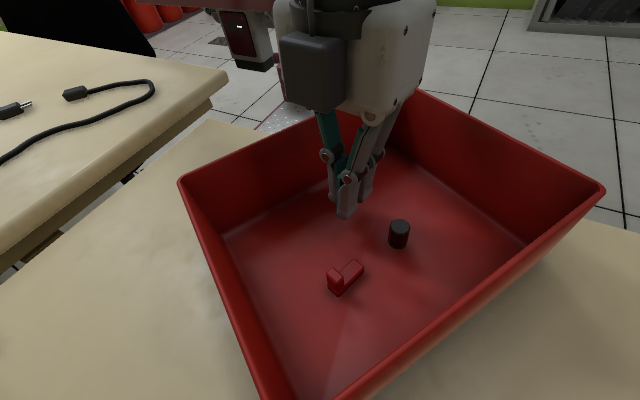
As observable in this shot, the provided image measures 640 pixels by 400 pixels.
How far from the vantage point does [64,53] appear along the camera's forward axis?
64.4 centimetres

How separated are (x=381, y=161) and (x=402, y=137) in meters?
0.036

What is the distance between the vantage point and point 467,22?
2207 millimetres

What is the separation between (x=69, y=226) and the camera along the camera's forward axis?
50.60 inches

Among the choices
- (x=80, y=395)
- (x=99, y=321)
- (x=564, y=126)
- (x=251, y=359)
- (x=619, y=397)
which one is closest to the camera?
(x=251, y=359)

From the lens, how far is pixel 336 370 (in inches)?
8.24

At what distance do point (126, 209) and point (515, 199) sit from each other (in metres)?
0.414

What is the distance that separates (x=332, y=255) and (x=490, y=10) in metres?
2.912

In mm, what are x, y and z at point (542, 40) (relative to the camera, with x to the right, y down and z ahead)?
(1469, -1053, 1891)

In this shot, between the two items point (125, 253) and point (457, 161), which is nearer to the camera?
point (457, 161)

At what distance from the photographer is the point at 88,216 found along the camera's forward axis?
347 millimetres

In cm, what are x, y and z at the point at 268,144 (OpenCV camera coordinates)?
(-4.7, -5.1, 26.2)

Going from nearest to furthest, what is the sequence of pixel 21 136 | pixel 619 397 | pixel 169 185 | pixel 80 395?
pixel 619 397
pixel 80 395
pixel 169 185
pixel 21 136

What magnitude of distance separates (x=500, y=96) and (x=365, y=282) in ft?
5.638

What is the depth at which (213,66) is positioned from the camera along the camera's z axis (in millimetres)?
2215

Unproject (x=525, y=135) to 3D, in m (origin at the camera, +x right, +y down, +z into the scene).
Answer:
(0.954, -0.300, 1.330)

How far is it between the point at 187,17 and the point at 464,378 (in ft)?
12.752

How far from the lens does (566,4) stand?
1.860 metres

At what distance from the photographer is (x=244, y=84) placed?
6.454ft

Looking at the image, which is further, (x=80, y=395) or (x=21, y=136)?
(x=21, y=136)

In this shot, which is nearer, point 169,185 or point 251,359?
point 251,359

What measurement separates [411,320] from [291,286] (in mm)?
103

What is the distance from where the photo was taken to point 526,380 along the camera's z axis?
0.644ft
